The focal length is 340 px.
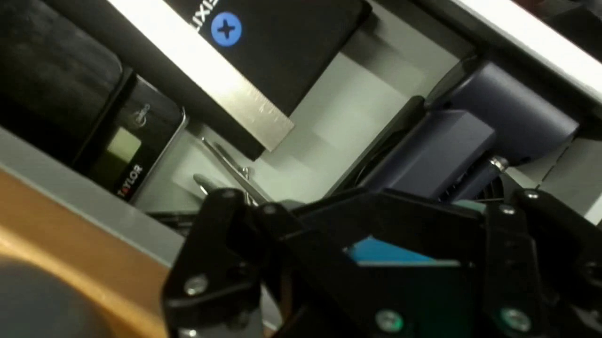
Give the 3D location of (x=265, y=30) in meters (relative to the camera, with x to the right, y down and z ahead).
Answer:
(-0.026, -0.098, 0.241)

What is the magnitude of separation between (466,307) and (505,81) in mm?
195

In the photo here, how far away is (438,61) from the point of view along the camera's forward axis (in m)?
0.273

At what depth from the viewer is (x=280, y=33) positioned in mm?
241

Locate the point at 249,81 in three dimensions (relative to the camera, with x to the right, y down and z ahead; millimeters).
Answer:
(-38, -63, 246)

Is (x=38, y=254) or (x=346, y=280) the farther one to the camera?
(x=38, y=254)

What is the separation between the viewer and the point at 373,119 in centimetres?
28.4

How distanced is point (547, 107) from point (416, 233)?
7.21 inches

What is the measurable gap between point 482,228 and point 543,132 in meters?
0.163

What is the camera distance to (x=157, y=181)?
0.964 feet

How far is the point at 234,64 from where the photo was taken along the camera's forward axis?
244mm

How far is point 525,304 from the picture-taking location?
7.1 cm

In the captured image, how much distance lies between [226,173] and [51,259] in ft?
0.542

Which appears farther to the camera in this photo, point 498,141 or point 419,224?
point 498,141

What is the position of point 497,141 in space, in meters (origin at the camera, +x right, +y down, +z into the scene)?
(0.133, -0.020, 0.235)

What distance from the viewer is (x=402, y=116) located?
274 millimetres

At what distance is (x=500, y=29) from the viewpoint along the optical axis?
202 mm

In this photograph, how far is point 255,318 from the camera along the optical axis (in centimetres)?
8.8

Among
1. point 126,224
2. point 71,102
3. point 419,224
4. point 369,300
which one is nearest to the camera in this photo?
point 369,300

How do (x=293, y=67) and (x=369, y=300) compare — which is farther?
(x=293, y=67)

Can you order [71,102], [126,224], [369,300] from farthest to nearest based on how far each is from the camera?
1. [71,102]
2. [126,224]
3. [369,300]

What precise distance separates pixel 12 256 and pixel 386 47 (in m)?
0.263

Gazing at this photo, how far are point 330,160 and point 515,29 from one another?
6.05 inches
